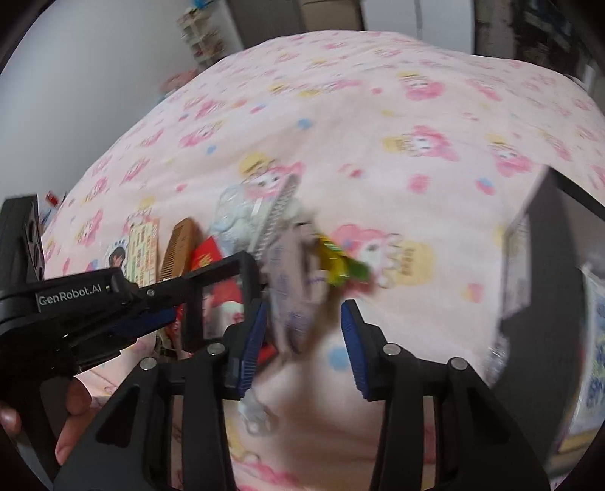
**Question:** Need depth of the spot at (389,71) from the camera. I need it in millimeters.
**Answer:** 336 millimeters, roughly.

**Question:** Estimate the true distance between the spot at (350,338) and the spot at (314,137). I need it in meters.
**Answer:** Just about 0.274 meters.

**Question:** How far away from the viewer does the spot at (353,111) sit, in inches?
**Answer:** Maybe 11.7 inches.

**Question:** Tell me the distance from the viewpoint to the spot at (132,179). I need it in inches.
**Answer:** I'd estimate 14.0 inches.

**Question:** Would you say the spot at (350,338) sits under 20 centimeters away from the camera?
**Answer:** yes

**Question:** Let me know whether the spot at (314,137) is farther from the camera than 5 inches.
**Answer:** yes

